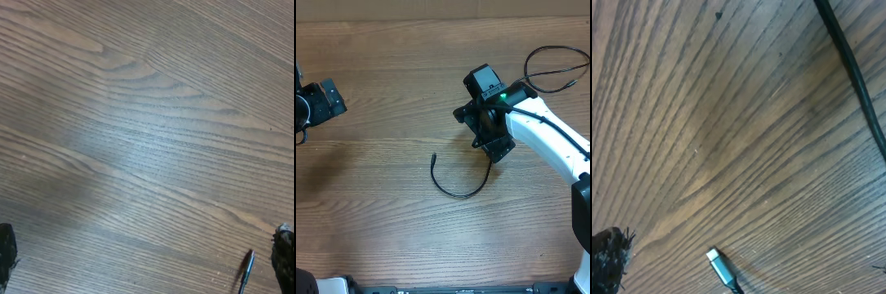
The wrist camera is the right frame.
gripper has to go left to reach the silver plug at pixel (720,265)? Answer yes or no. yes
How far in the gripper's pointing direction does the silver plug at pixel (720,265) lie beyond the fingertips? Along the tool axis, the silver plug at pixel (720,265) sits beyond the tool tip by 3.0 in.
